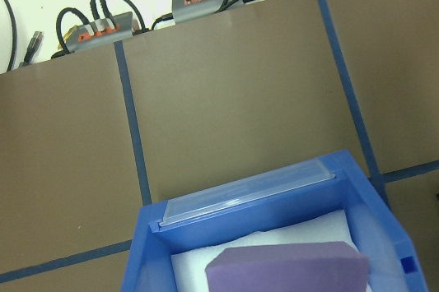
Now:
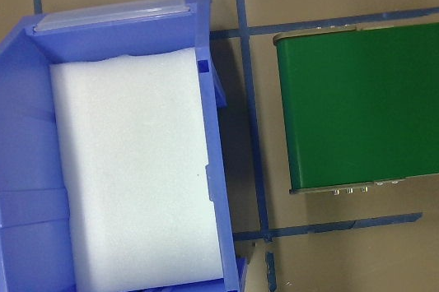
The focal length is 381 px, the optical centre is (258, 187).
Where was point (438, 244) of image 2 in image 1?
out of view
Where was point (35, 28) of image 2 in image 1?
[160, 223]
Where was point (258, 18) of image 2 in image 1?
[391, 164]
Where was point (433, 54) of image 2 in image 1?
out of view
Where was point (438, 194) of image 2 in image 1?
out of view
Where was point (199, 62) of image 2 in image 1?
[402, 260]
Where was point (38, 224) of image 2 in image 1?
out of view
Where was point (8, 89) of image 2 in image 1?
out of view
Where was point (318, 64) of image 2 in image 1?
out of view
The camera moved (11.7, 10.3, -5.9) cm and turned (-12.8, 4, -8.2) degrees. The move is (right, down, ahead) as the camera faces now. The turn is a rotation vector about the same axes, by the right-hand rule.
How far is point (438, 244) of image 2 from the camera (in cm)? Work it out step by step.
Same point in image 1: out of view, so can't triangulate
Depth by eye: about 44.1 cm
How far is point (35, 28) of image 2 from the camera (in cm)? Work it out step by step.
Same point in image 1: (160, 223)
Lens distortion: small
Corrected for the turn = (160, 223) rotated by (12.8, -4, 8.2) degrees = (132, 121)
Disparity in x = 132 - 35 = 97 px
Pixels from centre = 132 - 258 = -126 px
Depth = (focal length * move right - pixels from centre * move ahead) / disparity = (381 * 11.7 - (-126) * (-5.9)) / 97 = (4457.7 - 743.4) / 97 = 3714.3 / 97 = 38.3 cm
